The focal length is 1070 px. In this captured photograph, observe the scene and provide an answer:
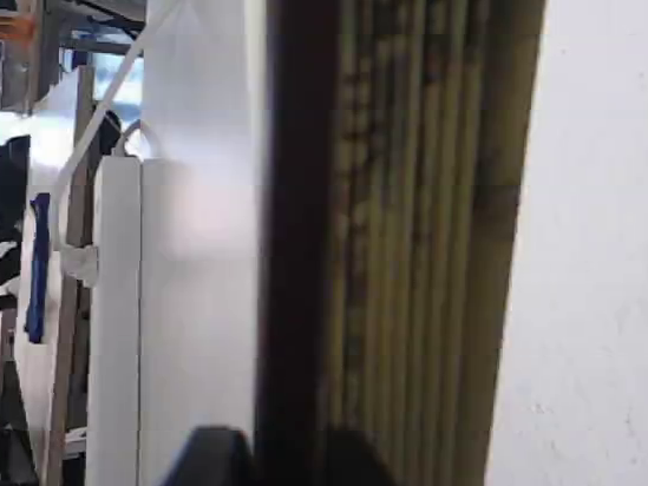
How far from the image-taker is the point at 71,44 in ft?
10.451

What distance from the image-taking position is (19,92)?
3112mm

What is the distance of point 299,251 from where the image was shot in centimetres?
10.4

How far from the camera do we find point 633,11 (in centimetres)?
23.7

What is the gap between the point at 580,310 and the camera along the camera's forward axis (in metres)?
0.248

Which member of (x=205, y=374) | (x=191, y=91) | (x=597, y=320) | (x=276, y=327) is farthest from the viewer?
(x=191, y=91)

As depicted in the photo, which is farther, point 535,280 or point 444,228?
point 535,280

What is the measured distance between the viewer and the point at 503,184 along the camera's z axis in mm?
119

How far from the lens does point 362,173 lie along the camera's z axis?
110 mm

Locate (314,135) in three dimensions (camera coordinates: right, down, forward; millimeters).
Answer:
(-1, -10, 102)

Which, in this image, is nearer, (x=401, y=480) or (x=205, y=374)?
(x=401, y=480)

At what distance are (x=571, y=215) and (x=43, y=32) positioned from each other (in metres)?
2.937

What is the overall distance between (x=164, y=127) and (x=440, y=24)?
721 mm

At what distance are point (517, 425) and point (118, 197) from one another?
0.644m

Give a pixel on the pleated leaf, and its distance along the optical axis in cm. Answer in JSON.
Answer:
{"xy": [419, 178], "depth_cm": 11.4}

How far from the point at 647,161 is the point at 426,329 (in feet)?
0.411

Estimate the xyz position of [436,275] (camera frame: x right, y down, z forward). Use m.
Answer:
(0.012, 0.004, 0.118)

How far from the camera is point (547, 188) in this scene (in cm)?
26.6
